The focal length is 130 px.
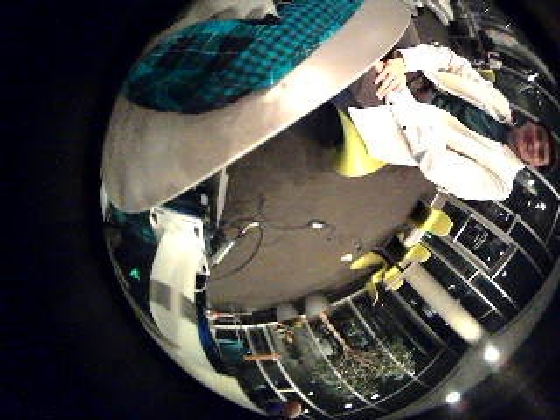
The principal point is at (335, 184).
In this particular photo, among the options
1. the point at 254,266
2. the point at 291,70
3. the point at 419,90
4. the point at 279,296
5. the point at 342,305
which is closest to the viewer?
the point at 291,70

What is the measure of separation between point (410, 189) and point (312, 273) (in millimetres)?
2000

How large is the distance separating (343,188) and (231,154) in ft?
3.72

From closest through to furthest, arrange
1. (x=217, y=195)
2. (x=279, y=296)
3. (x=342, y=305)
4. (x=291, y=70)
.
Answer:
(x=291, y=70) < (x=217, y=195) < (x=279, y=296) < (x=342, y=305)

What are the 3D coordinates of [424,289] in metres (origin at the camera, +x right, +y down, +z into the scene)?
(2.037, 2.418, 2.116)

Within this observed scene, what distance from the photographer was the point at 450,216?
9.665 feet

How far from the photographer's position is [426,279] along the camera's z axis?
2284 mm

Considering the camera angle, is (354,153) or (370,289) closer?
(354,153)

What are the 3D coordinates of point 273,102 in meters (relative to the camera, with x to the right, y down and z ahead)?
(-0.062, -0.082, 0.110)

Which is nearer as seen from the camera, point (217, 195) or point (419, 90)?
point (419, 90)

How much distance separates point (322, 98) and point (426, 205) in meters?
2.71

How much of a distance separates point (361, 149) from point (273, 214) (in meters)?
0.86

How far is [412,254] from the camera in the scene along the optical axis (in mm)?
2409

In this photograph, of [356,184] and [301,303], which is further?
[301,303]

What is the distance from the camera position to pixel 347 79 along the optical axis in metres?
0.13

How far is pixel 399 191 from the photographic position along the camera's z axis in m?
1.78

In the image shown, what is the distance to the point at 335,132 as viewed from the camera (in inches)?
37.20

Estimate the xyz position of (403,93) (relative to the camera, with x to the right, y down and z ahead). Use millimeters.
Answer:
(200, -271, 314)

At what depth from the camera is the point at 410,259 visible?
2.39 meters

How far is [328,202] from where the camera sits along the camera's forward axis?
1.22 m

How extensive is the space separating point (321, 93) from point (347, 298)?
3.89 metres

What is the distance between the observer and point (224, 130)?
0.319 ft

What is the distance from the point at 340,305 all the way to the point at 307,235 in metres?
3.09
